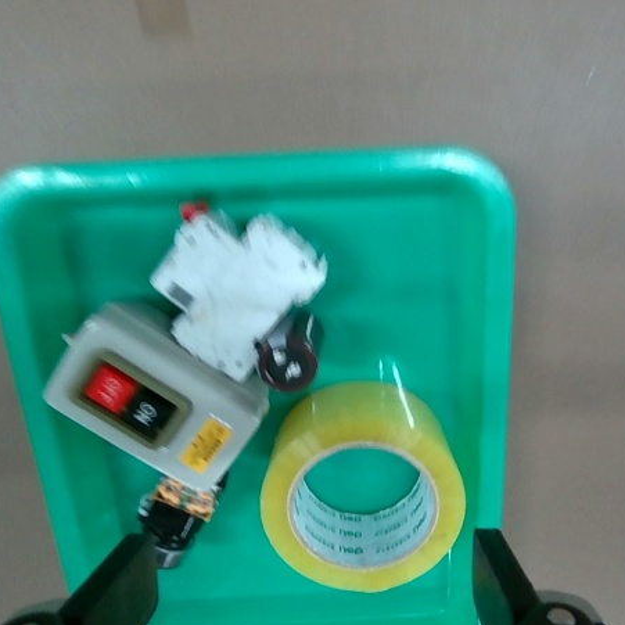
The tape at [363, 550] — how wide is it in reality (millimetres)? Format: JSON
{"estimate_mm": 108}
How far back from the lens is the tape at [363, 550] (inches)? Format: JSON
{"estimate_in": 12.4}
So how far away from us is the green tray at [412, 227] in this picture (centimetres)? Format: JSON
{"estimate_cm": 28.9}
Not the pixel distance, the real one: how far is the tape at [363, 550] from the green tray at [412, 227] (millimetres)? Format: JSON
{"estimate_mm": 188}
